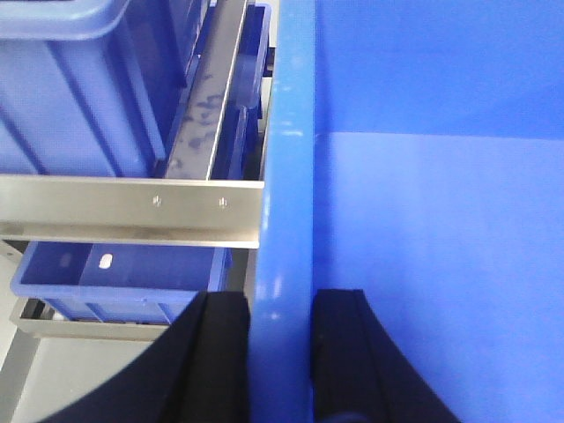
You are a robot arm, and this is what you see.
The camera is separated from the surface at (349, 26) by 0.261 m.
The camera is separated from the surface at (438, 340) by 0.268 m.
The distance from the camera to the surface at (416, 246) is 0.301 m.
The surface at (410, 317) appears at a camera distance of 0.275 m.
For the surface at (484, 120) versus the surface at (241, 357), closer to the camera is the surface at (241, 357).
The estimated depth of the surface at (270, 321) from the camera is 0.098 m.
